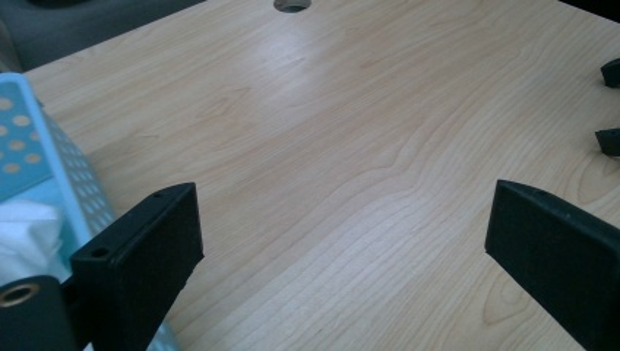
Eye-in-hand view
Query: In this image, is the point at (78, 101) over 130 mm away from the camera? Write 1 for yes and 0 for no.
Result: 1
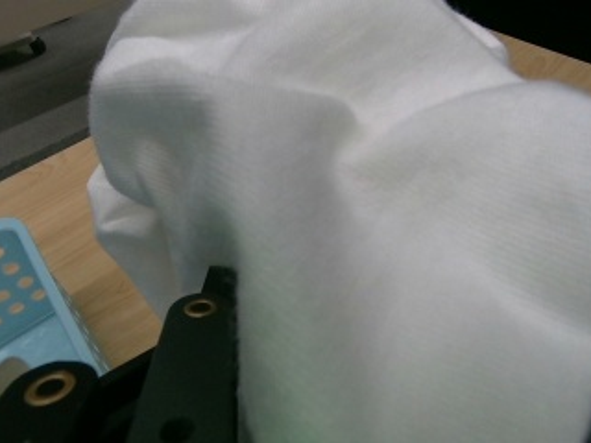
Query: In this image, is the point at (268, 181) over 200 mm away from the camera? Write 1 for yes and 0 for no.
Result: 0
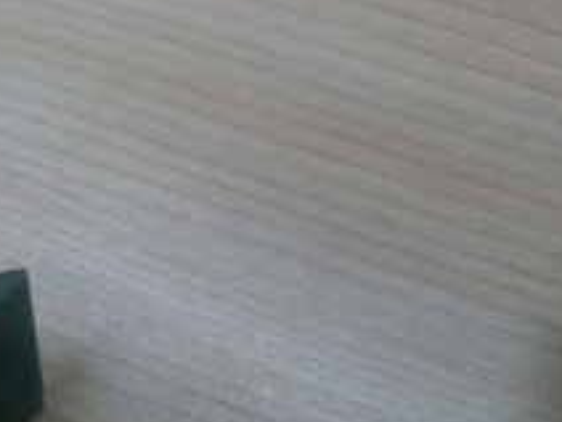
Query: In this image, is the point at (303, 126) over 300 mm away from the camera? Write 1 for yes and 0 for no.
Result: 0
